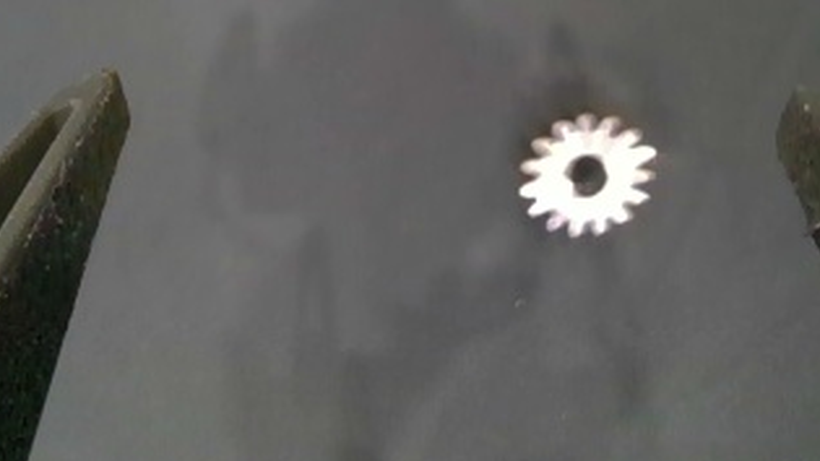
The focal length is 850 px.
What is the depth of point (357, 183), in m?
0.306
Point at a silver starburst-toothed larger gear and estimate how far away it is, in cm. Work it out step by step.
Pixel: (587, 173)
Endpoints: (527, 175), (652, 175)
Apparent size = 652 - 527 = 125 px
True size ≈ 4.2 cm
Distance from the camera = focal length · true size / apparent size = 850 · 4.2 / 125 = 28.6 cm
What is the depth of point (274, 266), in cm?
31.5
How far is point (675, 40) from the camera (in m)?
0.293
